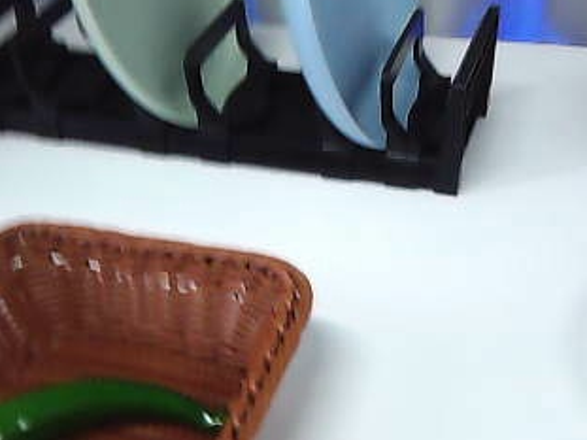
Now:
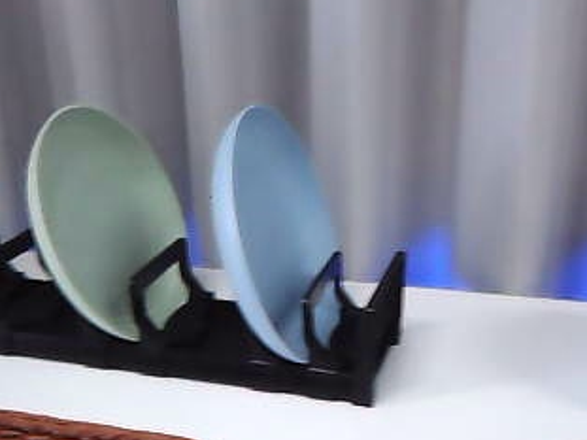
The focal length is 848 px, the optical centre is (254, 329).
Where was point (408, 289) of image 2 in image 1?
[498, 48]
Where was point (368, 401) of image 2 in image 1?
[454, 188]
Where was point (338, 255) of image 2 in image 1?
[419, 14]
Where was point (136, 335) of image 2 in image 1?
[194, 120]
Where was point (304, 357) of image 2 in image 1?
[381, 142]
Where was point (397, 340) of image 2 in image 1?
[485, 112]
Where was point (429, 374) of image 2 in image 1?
[520, 153]
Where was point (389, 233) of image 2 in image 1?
out of view
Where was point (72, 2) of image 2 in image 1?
out of view
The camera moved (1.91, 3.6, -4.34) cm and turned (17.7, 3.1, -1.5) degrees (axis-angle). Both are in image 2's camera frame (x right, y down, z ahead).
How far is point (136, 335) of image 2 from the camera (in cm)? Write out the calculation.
Match in image 1: (194, 120)
Lens distortion: small
With the camera's turn undone = (194, 120) rotated by (-17.7, -3.1, 1.5) degrees = (152, 384)
Shift in y = 384 - 335 = 49 px
Pixels from centre = 384 - 329 = 55 px
Depth = (focal length * move down - pixels from centre * move ahead) / shift = (848 * 3.6 - 55 * (-4.34)) / 49 = (3052.8 - (-238.7)) / 49 = 3291.5 / 49 = 67.2 cm
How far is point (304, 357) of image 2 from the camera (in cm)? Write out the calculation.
Match in image 1: (381, 142)
Lens distortion: small
With the camera's turn undone = (381, 142) rotated by (-17.7, -3.1, 1.5) degrees = (333, 410)
Shift in y = 410 - 357 = 53 px
Pixels from centre = 410 - 329 = 81 px
Depth = (focal length * move down - pixels from centre * move ahead) / shift = (848 * 3.6 - 81 * (-4.34)) / 53 = (3052.8 - (-351.54)) / 53 = 3404.34 / 53 = 64.2 cm
